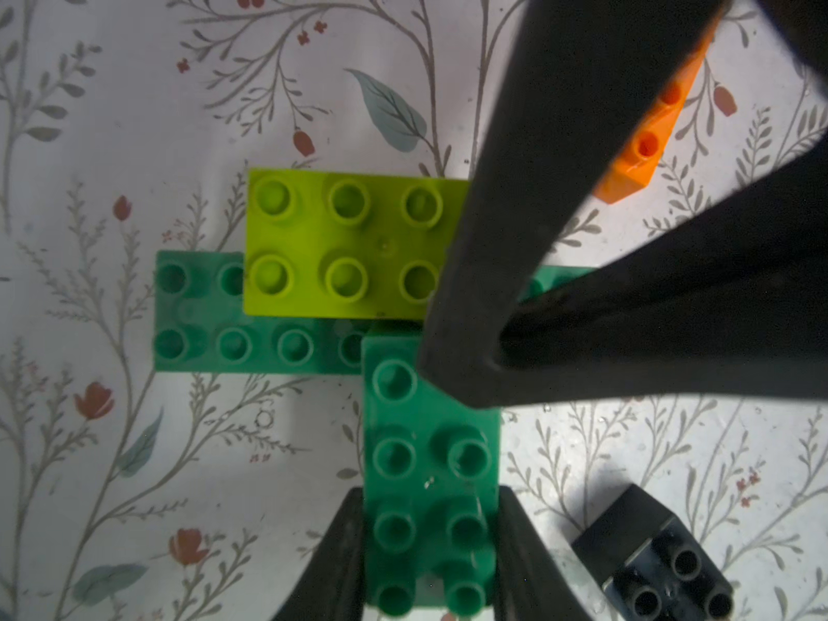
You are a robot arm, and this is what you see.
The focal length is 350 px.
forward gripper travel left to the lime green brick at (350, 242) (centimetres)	1.3
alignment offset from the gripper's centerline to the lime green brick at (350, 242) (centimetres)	left 1.9, then up 6.5
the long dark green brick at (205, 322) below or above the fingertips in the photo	above
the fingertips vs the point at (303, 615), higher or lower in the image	higher
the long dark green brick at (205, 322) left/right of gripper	left
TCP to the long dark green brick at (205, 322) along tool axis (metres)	0.021
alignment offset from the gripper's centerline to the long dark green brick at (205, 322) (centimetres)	left 6.3, then up 4.1
